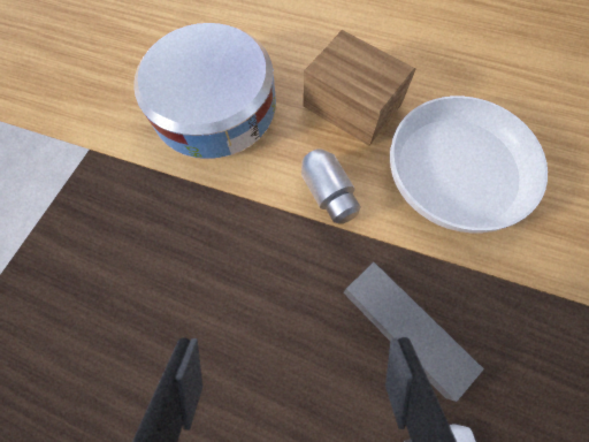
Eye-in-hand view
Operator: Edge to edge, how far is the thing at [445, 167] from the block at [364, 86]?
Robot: 1cm.
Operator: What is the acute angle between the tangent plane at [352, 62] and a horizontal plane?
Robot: 0 degrees.
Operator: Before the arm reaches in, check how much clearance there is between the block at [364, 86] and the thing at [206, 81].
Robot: 2cm.
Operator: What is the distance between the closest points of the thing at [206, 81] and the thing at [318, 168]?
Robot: 3cm.
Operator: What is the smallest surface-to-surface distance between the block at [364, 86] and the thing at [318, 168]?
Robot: 3cm.
